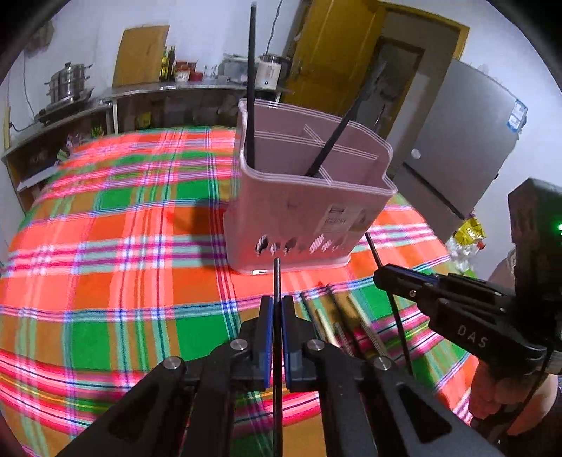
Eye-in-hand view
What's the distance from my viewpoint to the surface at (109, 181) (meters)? approximately 0.237 meters
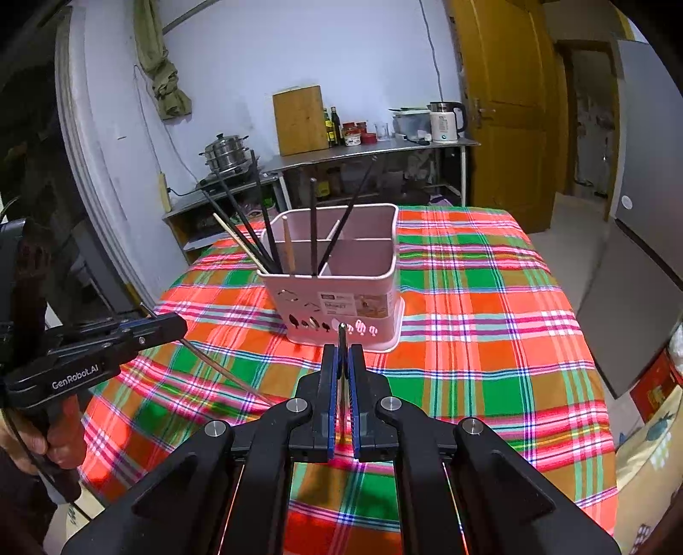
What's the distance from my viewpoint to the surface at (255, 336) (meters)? approximately 0.353 meters
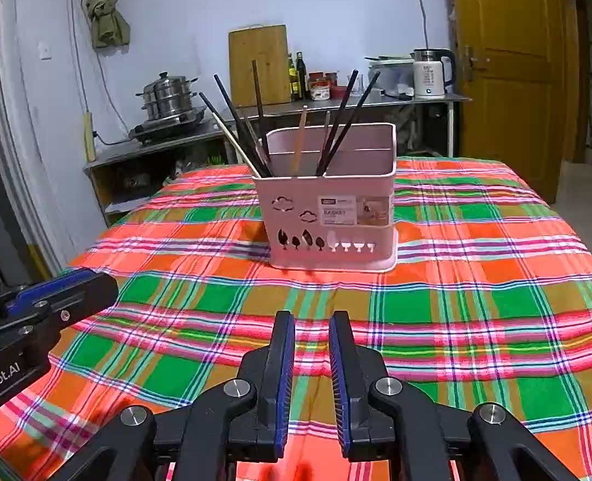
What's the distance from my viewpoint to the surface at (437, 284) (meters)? approximately 0.319 meters
